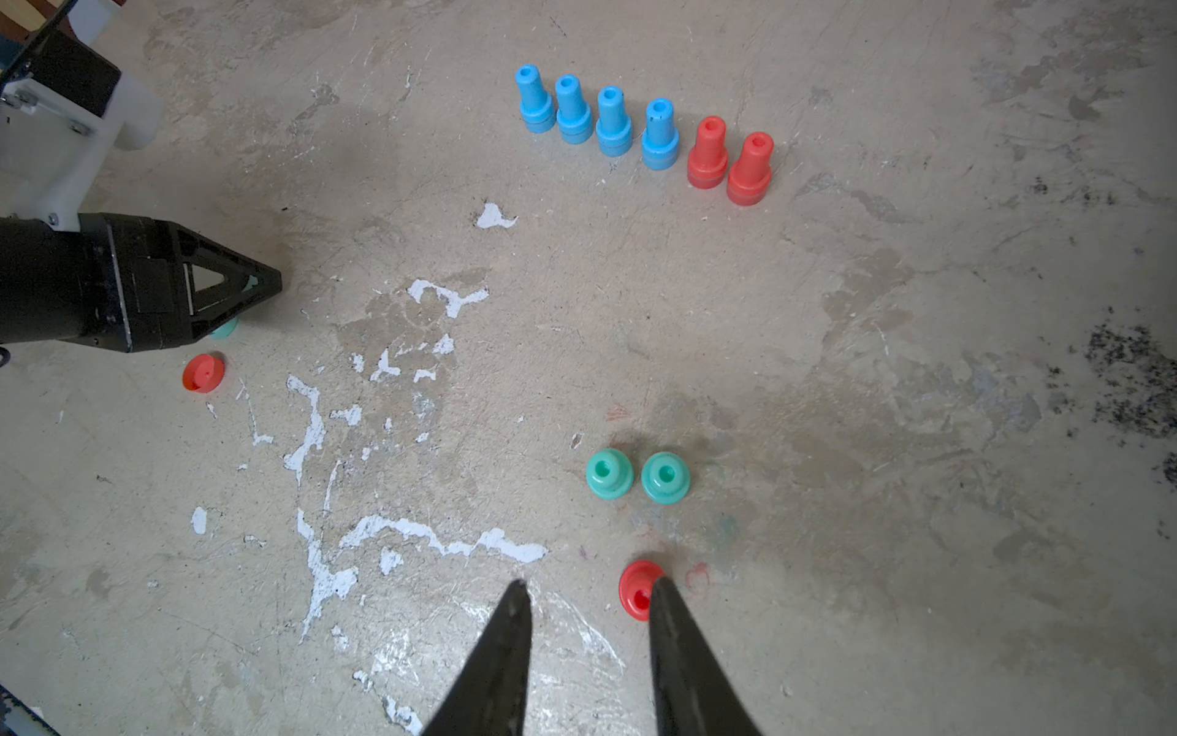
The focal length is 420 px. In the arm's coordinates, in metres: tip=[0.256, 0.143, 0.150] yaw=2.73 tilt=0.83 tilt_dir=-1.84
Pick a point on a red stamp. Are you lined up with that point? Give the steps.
Red stamp: pixel (632, 587)
Spot straight below the gripper: (626, 564)
Offset right in the image ≈ 0.005 m
Offset up in the image ≈ -0.008 m
Image right, in the arm's axes = (cos(yaw), sin(yaw)) = (cos(2.73), sin(2.73)) = (-0.916, 0.400)
Image up, in the arm's axes = (-sin(yaw), cos(yaw)) = (-0.400, -0.916)
Move = offset right × image right + offset up × image up = 0.005 × (-0.916, 0.400) + (-0.008) × (-0.400, -0.916) = (-0.001, 0.009) m
Target = tip + move = (0.256, 0.143) + (-0.001, 0.009) = (0.255, 0.152) m
Distance to move = √((-0.001)² + 0.009²) = 0.009 m
Lined up (within 0.02 m)? 0.009 < 0.02, so yes
